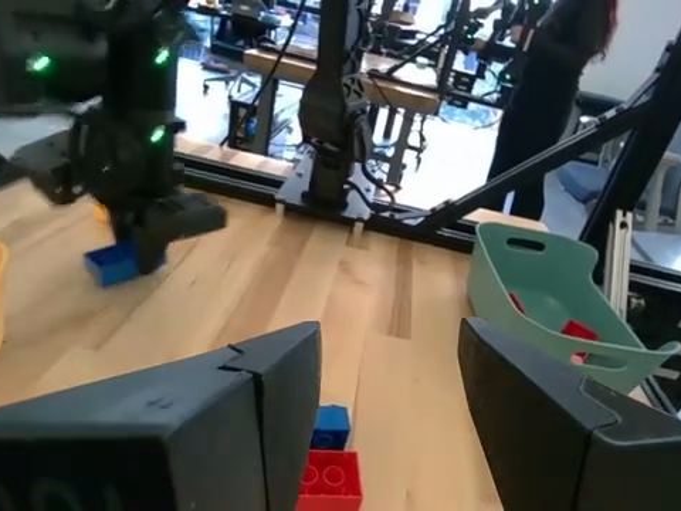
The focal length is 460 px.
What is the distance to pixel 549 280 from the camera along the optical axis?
0.543m

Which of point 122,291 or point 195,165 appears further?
point 195,165

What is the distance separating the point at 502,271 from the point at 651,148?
224mm

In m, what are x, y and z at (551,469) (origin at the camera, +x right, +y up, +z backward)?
(0.030, -0.031, -0.065)

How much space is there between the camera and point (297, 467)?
0.254 ft

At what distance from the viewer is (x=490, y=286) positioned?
0.431m

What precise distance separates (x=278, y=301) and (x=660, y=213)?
2357 millimetres

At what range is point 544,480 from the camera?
6.7 centimetres

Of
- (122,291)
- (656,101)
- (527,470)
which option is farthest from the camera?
(656,101)

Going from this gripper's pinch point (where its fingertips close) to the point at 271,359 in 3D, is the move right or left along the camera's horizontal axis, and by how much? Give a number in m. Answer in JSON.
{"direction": "left", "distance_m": 0.023}

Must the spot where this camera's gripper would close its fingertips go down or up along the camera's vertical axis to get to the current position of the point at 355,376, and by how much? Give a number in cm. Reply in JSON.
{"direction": "down", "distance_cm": 8.1}

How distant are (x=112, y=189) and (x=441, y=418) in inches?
12.36

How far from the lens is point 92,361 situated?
1.128 ft

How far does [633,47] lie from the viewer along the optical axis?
3.771 m

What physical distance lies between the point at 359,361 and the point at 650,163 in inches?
16.83

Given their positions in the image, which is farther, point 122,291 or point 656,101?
point 656,101

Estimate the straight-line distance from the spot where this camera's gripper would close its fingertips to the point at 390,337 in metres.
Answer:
0.336

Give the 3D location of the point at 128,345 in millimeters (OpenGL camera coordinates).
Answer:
(-168, -71, -364)

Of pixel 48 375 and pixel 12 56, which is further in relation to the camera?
pixel 48 375

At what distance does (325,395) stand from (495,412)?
0.290m

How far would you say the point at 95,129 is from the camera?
34.1 cm

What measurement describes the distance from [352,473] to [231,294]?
0.731 feet

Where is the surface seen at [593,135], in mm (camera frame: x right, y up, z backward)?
(303, 143, -542)

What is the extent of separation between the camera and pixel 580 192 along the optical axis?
227.4 centimetres

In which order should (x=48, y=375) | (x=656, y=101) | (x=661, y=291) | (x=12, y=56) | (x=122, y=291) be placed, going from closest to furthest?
(x=12, y=56) → (x=48, y=375) → (x=122, y=291) → (x=656, y=101) → (x=661, y=291)

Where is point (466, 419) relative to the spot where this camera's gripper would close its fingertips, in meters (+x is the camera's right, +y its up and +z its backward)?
(0.089, -0.111, -0.255)

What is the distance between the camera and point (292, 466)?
0.075 metres
